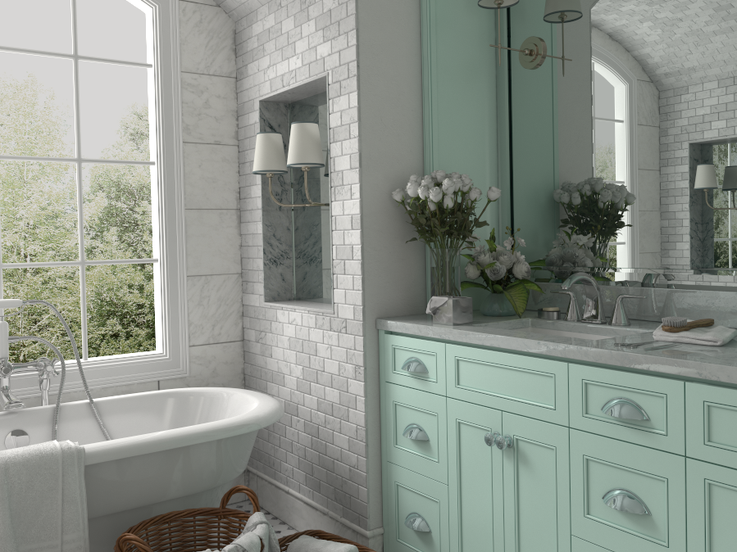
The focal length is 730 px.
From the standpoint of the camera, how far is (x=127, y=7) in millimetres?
8727

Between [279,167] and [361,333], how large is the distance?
3.38 feet

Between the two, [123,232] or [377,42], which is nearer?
[377,42]

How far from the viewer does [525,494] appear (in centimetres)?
255

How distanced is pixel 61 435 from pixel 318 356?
1.23m

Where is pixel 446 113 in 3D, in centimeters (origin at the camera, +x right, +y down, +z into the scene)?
(36, -75, 334)

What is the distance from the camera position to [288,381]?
3.76 metres

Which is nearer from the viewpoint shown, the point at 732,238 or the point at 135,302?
the point at 732,238

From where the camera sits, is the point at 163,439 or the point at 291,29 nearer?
the point at 163,439

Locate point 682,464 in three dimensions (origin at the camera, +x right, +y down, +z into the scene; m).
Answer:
(0.88, 0.53, 2.05)

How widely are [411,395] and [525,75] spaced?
1.58 metres

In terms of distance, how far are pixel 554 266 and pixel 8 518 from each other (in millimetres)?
2363

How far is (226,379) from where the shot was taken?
4120 mm

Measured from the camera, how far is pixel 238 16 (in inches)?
158

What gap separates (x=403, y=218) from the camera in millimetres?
3291

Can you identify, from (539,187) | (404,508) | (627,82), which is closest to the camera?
(627,82)

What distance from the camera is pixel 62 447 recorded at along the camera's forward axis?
2.57 m

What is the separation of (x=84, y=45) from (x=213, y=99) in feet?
17.6

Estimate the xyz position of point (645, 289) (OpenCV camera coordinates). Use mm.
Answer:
(1107, 54, 2911)

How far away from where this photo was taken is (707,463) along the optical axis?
199 centimetres

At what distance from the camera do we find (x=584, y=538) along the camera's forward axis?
2343mm

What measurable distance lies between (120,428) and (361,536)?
1245 mm

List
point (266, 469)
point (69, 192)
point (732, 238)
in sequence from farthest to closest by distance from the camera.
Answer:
point (69, 192)
point (266, 469)
point (732, 238)
